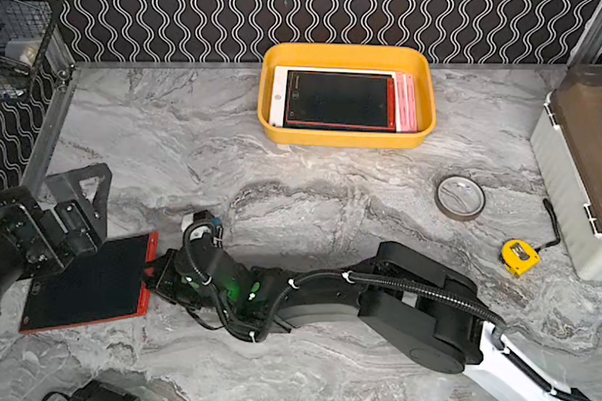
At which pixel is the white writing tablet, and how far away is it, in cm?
(280, 75), 118.0 cm
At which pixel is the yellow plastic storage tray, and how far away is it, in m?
(416, 61), 1.152 m
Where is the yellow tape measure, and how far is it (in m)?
(520, 259), 0.915 m
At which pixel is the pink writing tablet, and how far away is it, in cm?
(407, 108), 112.5 cm
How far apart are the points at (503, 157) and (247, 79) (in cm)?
56.1
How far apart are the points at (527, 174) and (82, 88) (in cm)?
94.3
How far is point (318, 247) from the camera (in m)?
0.95
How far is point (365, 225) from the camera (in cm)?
97.9
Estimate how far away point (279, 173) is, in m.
1.05
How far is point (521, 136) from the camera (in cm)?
111.0
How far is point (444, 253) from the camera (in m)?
0.95
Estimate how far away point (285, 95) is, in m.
1.14
